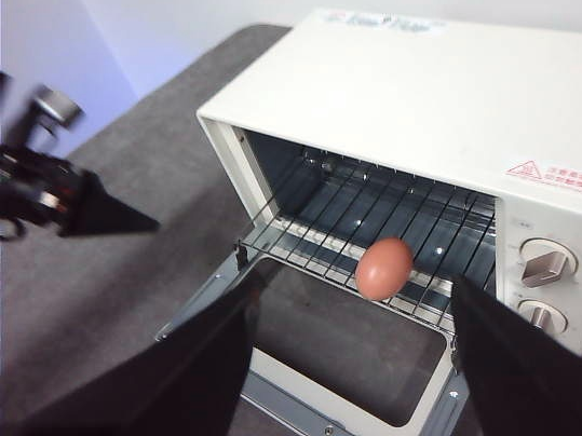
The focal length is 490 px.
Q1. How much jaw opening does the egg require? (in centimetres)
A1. 5.9

